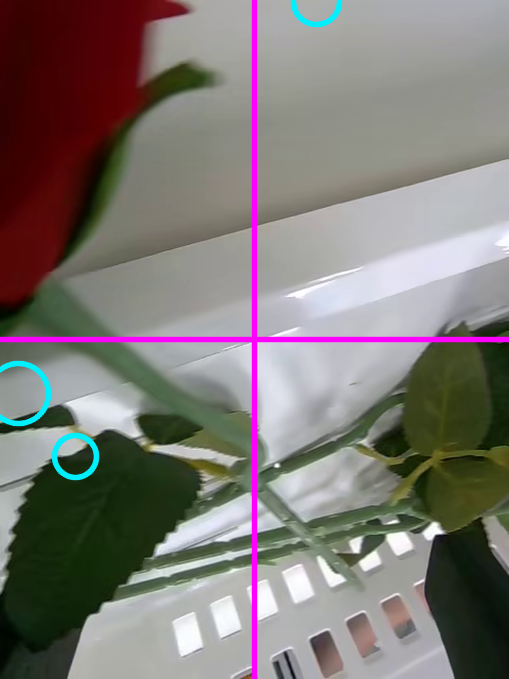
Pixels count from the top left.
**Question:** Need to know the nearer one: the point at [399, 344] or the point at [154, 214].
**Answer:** The point at [154, 214].

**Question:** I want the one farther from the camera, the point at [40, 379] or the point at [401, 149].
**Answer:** The point at [401, 149].

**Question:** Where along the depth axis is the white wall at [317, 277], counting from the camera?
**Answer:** 8.6 centimetres.

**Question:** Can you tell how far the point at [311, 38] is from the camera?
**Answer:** 8.9 centimetres.

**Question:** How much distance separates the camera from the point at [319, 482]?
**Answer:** 22.5 centimetres.

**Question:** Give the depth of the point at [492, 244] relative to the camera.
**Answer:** 9.7 centimetres.

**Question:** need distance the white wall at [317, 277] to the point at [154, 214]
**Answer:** 4.4 centimetres.

